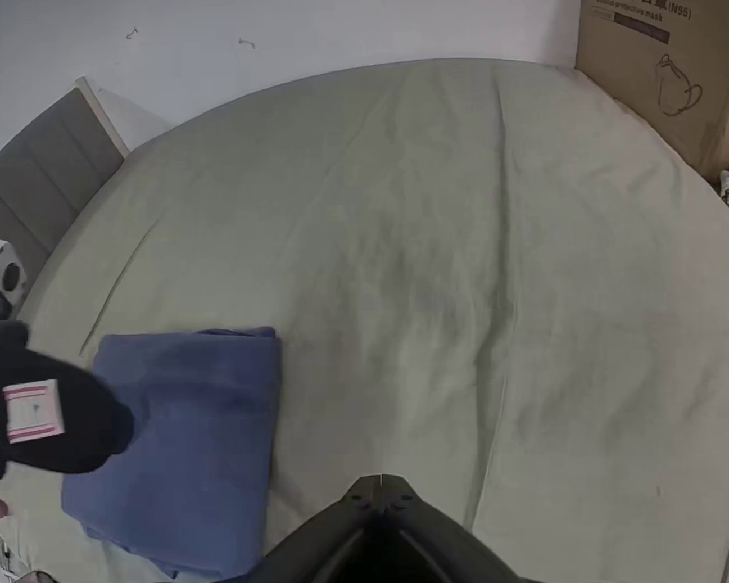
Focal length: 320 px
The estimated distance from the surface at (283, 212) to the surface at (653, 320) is 15.2 inches.
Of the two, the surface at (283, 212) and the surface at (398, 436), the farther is the surface at (283, 212).
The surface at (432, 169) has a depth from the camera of 14.0 inches.
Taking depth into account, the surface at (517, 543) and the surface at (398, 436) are 4.0 inches apart.
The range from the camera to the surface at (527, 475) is 6.0 inches.
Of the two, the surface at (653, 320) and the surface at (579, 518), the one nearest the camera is the surface at (579, 518).
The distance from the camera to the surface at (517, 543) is 5.1 inches.
